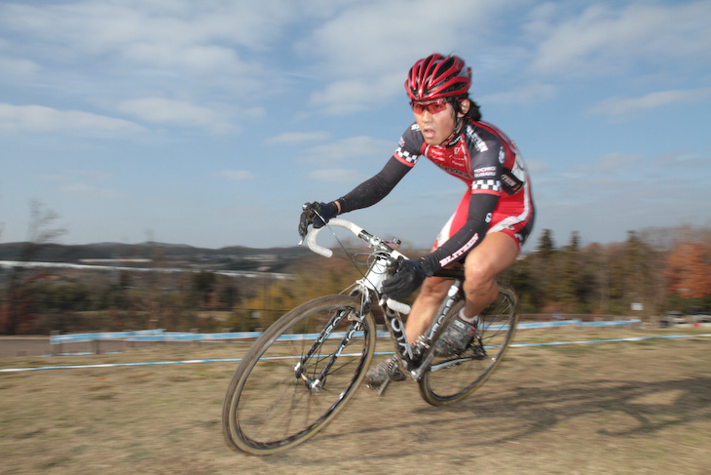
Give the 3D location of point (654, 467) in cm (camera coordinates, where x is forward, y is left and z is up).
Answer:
(292, -170, -131)

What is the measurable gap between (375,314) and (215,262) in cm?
4296

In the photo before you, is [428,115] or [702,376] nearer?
[428,115]

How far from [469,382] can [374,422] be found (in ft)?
3.65

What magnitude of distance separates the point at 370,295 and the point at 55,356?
14.2ft

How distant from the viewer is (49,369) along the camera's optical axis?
4750 mm

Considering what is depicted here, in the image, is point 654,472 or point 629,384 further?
point 629,384

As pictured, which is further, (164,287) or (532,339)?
(164,287)

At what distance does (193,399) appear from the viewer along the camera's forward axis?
3.91 meters

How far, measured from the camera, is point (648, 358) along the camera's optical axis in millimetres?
5625

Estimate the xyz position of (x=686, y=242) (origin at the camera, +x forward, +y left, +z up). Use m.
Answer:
(74.44, -48.06, -0.71)

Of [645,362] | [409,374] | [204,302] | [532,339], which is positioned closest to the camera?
[409,374]

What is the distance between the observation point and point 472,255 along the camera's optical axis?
3459 mm

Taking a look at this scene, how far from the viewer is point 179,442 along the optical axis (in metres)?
3.06

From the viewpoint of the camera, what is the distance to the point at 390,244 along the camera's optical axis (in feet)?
9.95

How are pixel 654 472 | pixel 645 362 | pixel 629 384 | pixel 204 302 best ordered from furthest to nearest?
pixel 204 302, pixel 645 362, pixel 629 384, pixel 654 472

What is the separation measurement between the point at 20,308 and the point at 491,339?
222 feet

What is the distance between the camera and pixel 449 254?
3061 millimetres

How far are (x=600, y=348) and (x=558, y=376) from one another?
1.57m

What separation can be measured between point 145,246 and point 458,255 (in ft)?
242

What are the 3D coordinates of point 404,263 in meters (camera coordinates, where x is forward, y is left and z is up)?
(2.83, -0.27, -0.15)

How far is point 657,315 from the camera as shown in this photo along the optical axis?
64.0m

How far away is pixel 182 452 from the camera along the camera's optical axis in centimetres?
292
